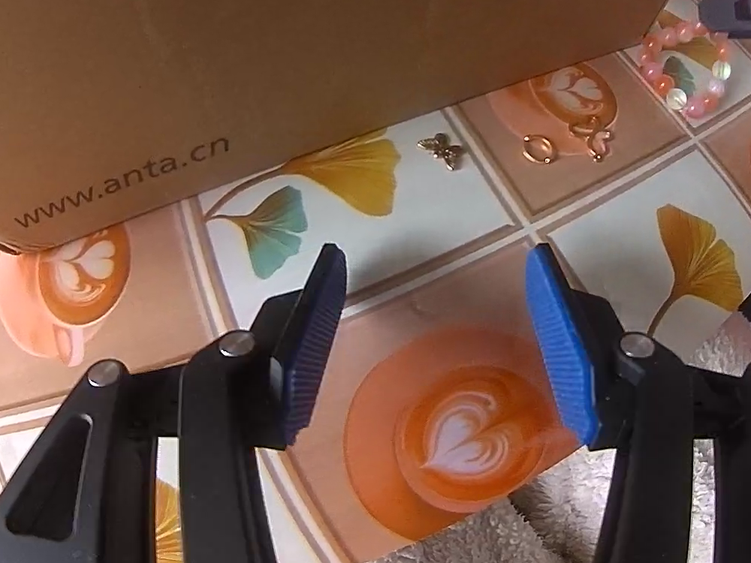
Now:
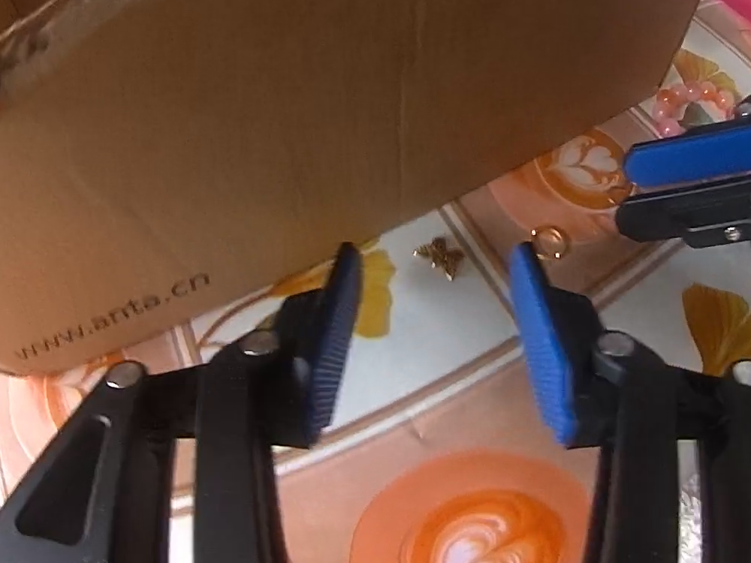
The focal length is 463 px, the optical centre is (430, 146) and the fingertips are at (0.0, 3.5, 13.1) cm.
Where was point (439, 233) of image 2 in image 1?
[442, 130]
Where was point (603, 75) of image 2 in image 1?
[597, 10]
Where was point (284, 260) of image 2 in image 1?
[304, 135]
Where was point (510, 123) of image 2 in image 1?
[515, 37]
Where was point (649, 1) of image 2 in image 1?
out of view
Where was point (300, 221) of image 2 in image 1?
[327, 96]
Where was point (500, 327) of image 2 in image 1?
[494, 216]
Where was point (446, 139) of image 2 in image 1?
[462, 38]
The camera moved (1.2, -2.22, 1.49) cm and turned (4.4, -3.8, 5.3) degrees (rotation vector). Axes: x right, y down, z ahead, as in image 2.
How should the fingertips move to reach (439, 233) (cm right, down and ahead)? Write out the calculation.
Match in image 1: (442, 130)
Lens distortion: small
With the camera's turn undone = (442, 130) rotated by (-4.4, 3.8, -5.3) degrees = (473, 163)
Parallax in y = 163 - 233 = -70 px
Pixels from centre = 163 - 146 = 17 px
Depth = (focal length · move down - pixels from centre · move ahead) / parallax = (463 · (-2.22) - 17 · 1.49) / (-70) = (-1027.86 - 25.33) / (-70) = -1053.19 / (-70) = 15.0 cm
Right of the camera = (x - centre x) · depth / focal length = (439 - 430) · 15.0 / 463 = 0.3 cm
Down from the camera = (y - centre y) · depth / focal length = (233 - 146) · 15.0 / 463 = 2.8 cm
Offset = (right, down, depth) - fingertips = (0.3, 2.8, 15.0) - (0.0, 3.5, 13.1) = (0.3, -0.7, 1.9) cm
Between the fingers? no
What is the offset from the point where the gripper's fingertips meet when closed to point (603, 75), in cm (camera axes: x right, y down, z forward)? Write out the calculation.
Match in image 1: (597, 10)
Lens distortion: too large to triangulate
Depth by eye ≈ 15.2 cm
Right of the camera ≈ 6.0 cm
Down from the camera ≈ -2.5 cm
Offset = (right, down, depth) - fingertips = (6.0, -2.5, 15.2) - (0.0, 3.5, 13.1) = (6.0, -6.0, 2.1) cm
Between the fingers? no
